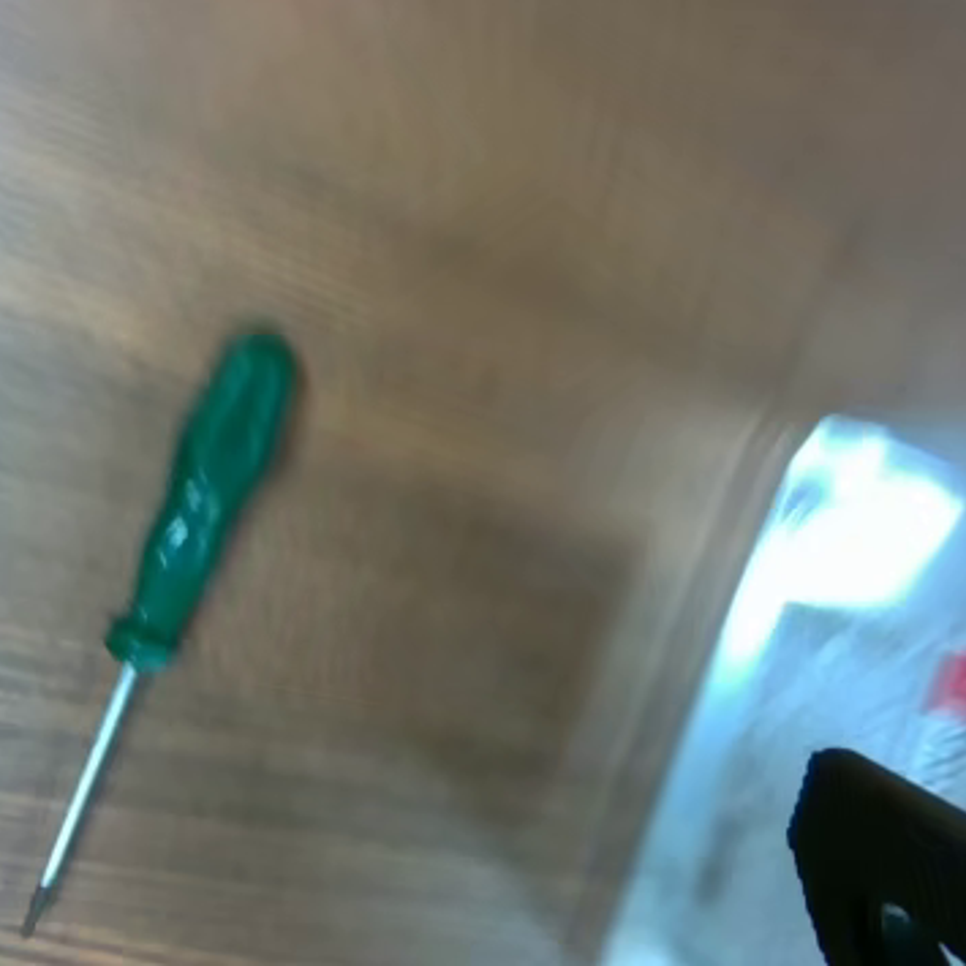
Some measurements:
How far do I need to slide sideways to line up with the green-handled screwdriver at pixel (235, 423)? Left by 3.0 cm.
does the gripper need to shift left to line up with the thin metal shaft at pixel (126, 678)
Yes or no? Yes.
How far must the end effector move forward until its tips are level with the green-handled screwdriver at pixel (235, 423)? Approx. 9.7 cm.
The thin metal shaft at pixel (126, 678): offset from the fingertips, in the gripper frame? Left by 5.6 cm, down by 5.2 cm, forward by 8.3 cm.
